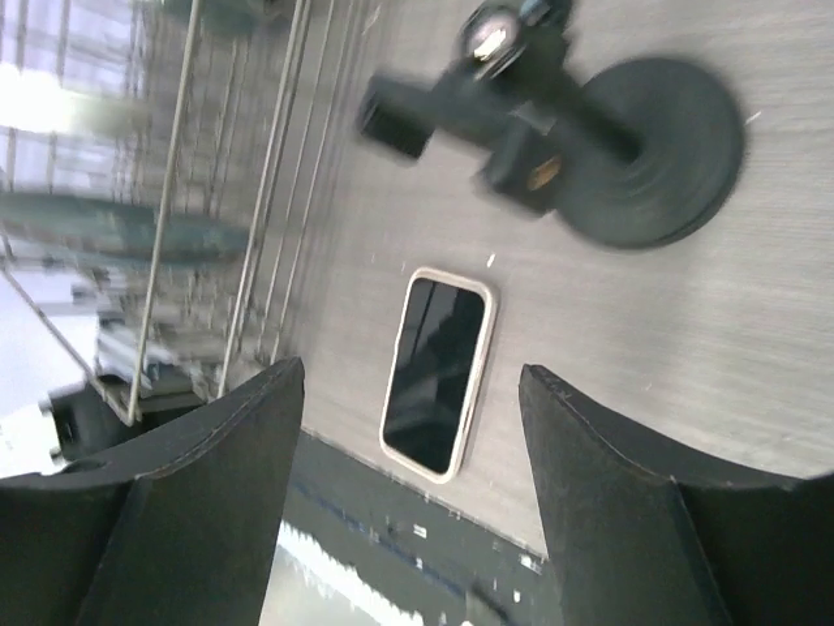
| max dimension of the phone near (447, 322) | 16 centimeters |
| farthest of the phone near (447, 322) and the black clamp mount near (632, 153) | the phone |
